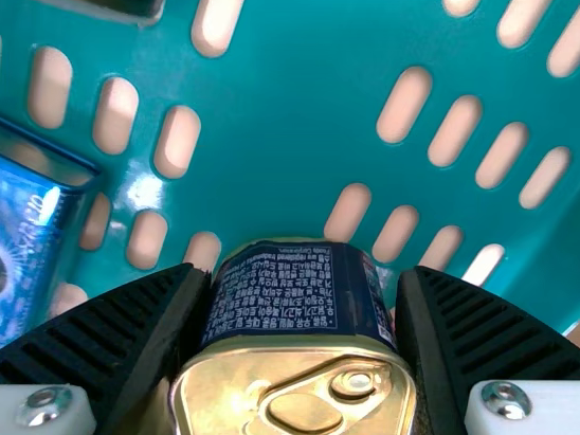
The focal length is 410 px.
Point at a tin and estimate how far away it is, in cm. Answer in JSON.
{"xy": [293, 402], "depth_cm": 9.8}
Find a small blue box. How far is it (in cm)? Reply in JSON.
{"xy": [43, 187], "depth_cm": 10.4}
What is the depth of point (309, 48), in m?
0.11
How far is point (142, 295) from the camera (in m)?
0.10
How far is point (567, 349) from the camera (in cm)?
8.4
